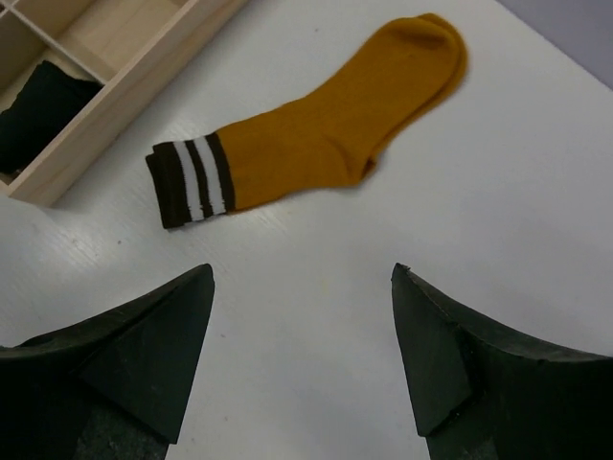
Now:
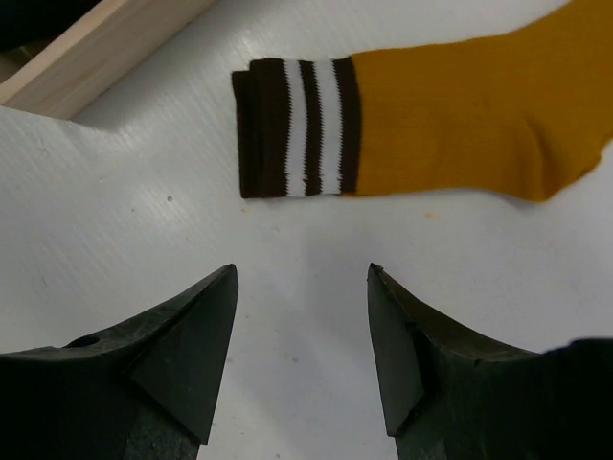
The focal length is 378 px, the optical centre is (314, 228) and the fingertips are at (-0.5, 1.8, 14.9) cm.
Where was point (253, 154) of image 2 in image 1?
[166, 200]
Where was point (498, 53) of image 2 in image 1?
[301, 107]
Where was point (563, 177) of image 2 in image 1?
[360, 167]
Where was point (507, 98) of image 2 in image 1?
[312, 130]
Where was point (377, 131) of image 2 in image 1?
[239, 169]
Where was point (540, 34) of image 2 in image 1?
[324, 92]
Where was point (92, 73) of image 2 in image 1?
[61, 174]
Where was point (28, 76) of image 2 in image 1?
[22, 177]
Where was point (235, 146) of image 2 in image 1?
[155, 198]
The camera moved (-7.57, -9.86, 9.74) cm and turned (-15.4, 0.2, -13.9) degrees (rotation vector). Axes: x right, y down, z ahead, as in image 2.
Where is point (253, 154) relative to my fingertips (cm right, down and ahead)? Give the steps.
In image 1: (166, 200)
Lens distortion: small
With the camera's turn undone = (166, 200) rotated by (15.4, -0.2, 13.9) degrees = (178, 55)
Disparity in y = 55 - 154 = -99 px
Pixels from centre = 55 - 228 = -173 px
Depth = (focal length × move down - pixels from centre × move ahead) / disparity = (378 × (-9.86) - (-173) × 9.74) / (-99) = (-3727.08 - (-1685.02)) / (-99) = -2042.06 / (-99) = 20.6 cm
Right of the camera = (x - centre x) × depth / focal length = (253 - 314) × 20.6 / 378 = -3.3 cm
Down from the camera = (y - centre y) × depth / focal length = (154 - 228) × 20.6 / 378 = -4.0 cm
From the fingertips = (right, down, depth) - fingertips = (-3.3, -4.0, 20.6) - (-0.5, 1.8, 14.9) = (-2.8, -5.8, 5.7) cm
Would the fingertips close on that exact spot? no
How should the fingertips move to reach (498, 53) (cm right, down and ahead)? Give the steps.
In image 1: (301, 107)
Lens distortion: small
With the camera's turn undone = (301, 107) rotated by (15.4, -0.2, 13.9) degrees = (345, -17)
Disparity in x = 345 - 498 = -153 px
Pixels from centre = 345 - 314 = 31 px
Depth = (focal length × move right - pixels from centre × move ahead) / disparity = (378 × (-7.57) - 31 × 9.74) / (-153) = (-2861.46 - 301.94) / (-153) = -3163.4 / (-153) = 20.7 cm
Right of the camera ≈ 10.2 cm
Down from the camera ≈ -9.7 cm
From the fingertips = (right, down, depth) - fingertips = (10.2, -9.7, 20.7) - (-0.5, 1.8, 14.9) = (10.7, -11.5, 5.8) cm
Would the fingertips close on that exact spot? no
